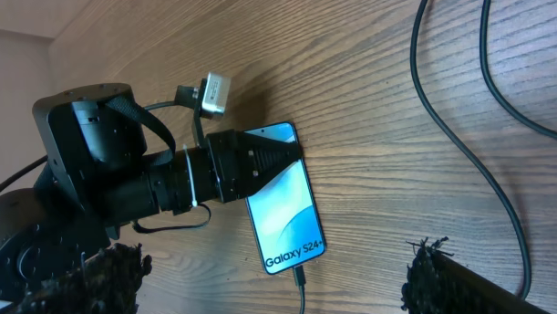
measured depth of the spot at pixel x=172, y=182: 272 millimetres
the spot at pixel x=459, y=306 depth value: 73 millimetres
sensor-to-spot at pixel x=156, y=224 distance: 581 millimetres
measured depth of the spot at pixel x=323, y=30: 312 millimetres
the spot at pixel x=306, y=256 or the spot at pixel x=349, y=30 farther away: the spot at pixel x=306, y=256
